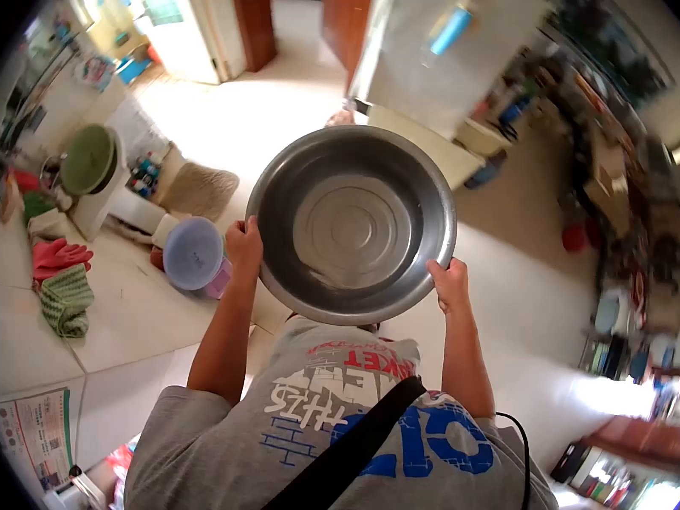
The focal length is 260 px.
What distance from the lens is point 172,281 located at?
97.6cm

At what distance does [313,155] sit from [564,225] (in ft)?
6.831

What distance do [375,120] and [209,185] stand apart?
102.1 cm

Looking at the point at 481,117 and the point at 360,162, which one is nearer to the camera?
the point at 360,162

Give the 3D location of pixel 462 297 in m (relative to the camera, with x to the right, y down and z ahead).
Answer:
(0.211, 0.073, 0.415)

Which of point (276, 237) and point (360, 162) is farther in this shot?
point (276, 237)

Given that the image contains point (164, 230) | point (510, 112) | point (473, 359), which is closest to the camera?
point (473, 359)

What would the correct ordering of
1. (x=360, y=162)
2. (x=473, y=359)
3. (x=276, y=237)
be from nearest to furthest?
(x=473, y=359) → (x=360, y=162) → (x=276, y=237)

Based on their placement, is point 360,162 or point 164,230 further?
point 164,230

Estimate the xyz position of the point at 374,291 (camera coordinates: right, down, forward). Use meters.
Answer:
(0.074, 0.080, 0.563)

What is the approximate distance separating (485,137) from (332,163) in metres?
0.644

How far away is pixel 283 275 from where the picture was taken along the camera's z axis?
59.3 centimetres

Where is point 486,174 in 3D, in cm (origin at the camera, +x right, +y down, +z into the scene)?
(87.7, -49.1, 135.1)

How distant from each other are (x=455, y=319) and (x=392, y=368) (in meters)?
0.148

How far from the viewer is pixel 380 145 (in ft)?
1.701

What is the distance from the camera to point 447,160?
1013 mm

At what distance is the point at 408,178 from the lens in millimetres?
550

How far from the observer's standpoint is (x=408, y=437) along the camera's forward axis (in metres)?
0.194

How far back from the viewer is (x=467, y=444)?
19.1 cm

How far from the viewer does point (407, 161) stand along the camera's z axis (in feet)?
1.712

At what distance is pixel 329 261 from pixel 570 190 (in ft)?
7.084

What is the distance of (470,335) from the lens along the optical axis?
1.266 feet

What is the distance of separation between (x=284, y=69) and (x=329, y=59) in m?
0.398
